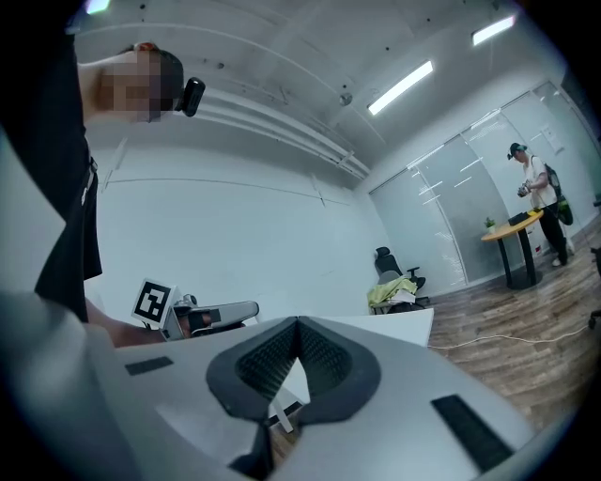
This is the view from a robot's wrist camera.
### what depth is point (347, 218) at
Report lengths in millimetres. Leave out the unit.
2175

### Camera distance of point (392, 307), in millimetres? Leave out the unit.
1964

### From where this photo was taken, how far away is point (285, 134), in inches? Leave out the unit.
54.8

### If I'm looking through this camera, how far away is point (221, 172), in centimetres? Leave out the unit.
119.6

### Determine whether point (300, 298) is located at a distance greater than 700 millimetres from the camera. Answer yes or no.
yes

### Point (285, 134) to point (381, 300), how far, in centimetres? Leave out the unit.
232.8

